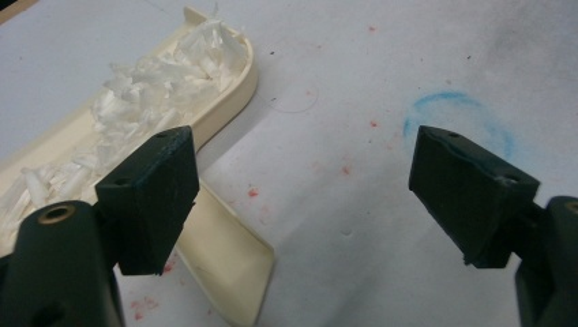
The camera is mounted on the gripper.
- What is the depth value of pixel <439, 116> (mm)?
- 144 millimetres
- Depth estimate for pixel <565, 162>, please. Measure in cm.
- 12.2 centimetres
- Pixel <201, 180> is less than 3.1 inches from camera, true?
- no
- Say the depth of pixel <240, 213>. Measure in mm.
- 140 millimetres
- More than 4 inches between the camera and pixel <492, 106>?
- yes
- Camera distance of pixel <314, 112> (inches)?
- 6.3 inches
